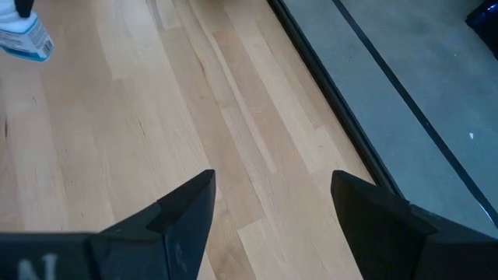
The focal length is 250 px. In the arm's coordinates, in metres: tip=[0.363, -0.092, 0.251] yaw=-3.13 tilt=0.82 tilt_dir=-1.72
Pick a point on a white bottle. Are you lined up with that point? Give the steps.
White bottle: at (26, 43)
Spot straight below the gripper: (224, 234)
Offset right in the image: about -0.257 m
Offset up in the image: about 0.202 m
Image right, in the arm's axes = (cos(yaw), sin(yaw)) = (cos(-3.13), sin(-3.13)) = (-1.000, -0.012)
Image up, in the arm's axes = (-sin(yaw), cos(yaw)) = (0.012, -1.000)
Move = offset right * image right + offset up * image up = -0.257 * (-1.000, -0.012) + 0.202 * (0.012, -1.000) = (0.259, -0.199) m
Goal = tip + move = (0.363, -0.092) + (0.259, -0.199) = (0.622, -0.291) m
Distance to move = sqrt(0.259^2 + (-0.199)^2) = 0.327 m
Lined up (within 0.02 m)? 0.327 >= 0.02, so no
